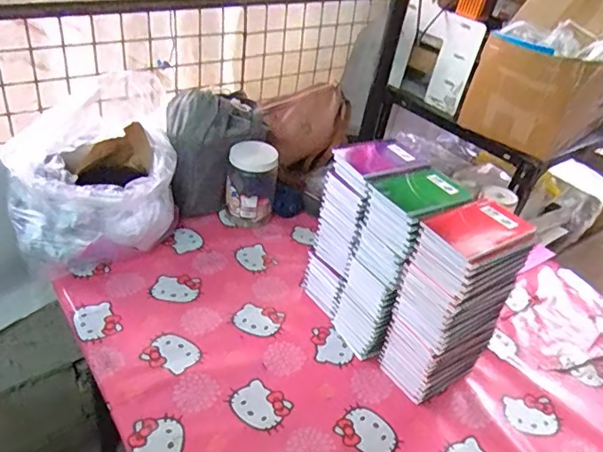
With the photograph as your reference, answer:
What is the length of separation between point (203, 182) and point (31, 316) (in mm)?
461

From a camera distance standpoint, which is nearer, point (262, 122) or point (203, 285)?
point (203, 285)

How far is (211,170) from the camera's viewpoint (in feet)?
3.410

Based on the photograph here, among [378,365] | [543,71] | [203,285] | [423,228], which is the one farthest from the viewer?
[543,71]

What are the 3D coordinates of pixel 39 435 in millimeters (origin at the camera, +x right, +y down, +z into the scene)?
(-642, 513, 1227)

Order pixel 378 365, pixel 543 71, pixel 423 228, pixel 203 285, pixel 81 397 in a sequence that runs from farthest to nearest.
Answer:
pixel 81 397 → pixel 543 71 → pixel 203 285 → pixel 378 365 → pixel 423 228

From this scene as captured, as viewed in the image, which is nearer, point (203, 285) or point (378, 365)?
point (378, 365)

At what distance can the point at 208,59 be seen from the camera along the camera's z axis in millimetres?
1112

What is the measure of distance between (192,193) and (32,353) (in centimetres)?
51.5

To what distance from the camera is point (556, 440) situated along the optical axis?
750 millimetres

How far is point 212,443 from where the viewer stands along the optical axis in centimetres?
67.4

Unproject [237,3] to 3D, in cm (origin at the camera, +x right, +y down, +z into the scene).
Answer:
(-13.6, -46.8, 108.4)

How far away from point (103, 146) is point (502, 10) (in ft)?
3.150

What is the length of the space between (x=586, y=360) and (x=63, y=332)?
3.447 feet

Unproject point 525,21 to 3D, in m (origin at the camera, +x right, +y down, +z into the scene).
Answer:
(0.460, -0.421, 1.086)

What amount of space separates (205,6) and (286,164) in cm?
37.8

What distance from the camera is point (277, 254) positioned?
100.6 centimetres

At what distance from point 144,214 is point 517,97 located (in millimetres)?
813

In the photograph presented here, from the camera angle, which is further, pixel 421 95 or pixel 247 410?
pixel 421 95

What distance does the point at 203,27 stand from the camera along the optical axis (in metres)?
1.062

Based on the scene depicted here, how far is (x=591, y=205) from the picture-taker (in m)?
1.512

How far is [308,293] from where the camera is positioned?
0.926m

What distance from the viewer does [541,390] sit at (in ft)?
2.702
